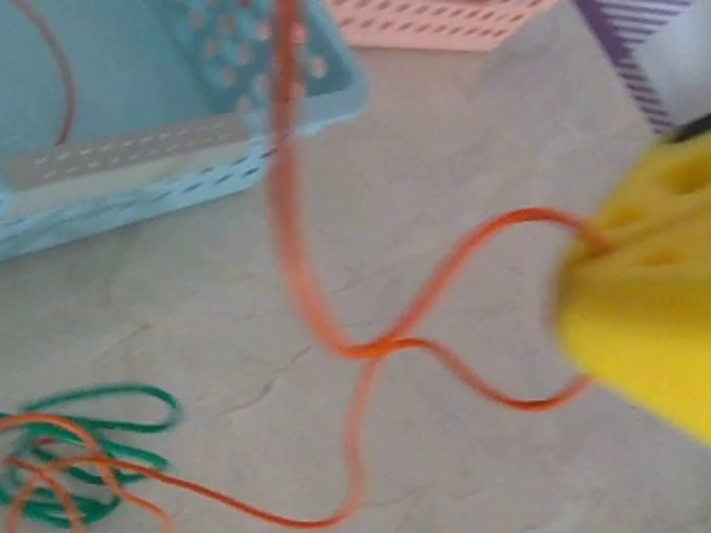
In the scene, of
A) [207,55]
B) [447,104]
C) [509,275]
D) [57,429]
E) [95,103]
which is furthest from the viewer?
[447,104]

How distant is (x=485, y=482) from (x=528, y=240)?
162mm

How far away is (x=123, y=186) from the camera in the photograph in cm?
22.8

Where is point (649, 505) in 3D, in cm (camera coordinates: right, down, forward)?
(16.8, 13.6, 40.1)

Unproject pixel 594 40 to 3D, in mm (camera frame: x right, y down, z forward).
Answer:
(197, -185, 615)

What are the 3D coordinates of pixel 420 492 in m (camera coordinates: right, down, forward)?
(0.029, 0.101, 0.322)

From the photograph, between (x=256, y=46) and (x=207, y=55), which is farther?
(x=207, y=55)

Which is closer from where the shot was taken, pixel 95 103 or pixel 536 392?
pixel 95 103

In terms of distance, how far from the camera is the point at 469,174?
44.4cm

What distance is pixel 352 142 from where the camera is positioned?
0.40m

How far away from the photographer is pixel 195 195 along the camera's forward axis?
313mm

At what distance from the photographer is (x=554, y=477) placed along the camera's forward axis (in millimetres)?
371

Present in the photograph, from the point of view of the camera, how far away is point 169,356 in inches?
11.40

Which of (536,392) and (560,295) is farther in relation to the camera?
(536,392)

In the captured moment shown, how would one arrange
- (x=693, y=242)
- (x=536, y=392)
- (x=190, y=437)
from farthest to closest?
1. (x=536, y=392)
2. (x=190, y=437)
3. (x=693, y=242)

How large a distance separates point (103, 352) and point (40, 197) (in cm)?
8.7

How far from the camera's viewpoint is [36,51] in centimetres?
31.7

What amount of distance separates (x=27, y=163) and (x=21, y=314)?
8.5 centimetres

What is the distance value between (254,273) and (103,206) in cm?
7.9

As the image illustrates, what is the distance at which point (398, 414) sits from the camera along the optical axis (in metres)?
0.34

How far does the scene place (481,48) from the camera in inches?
19.52

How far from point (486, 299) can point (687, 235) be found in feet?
0.99
